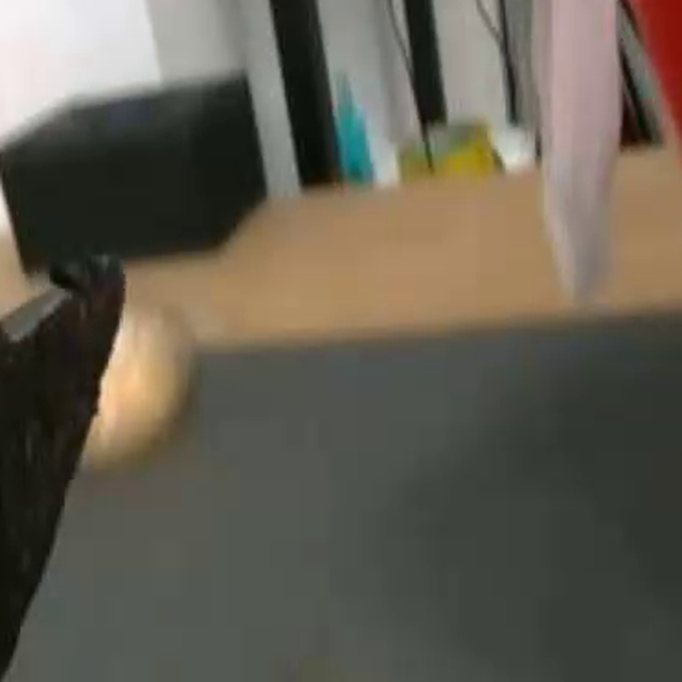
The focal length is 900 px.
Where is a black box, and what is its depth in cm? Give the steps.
Position in the image: (157, 171)
Edge pixels: (4, 195), (259, 157)
Size in the image = sqrt((259 - 4)**2 + (195 - 157)**2) = 258 px
Actual size ~ 22.7 cm
Distance = focal length * actual size / size in the image = 900 * 22.7 / 258 = 79.2 cm
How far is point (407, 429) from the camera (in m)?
0.501
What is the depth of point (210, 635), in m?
0.403
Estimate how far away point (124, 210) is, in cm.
78.4
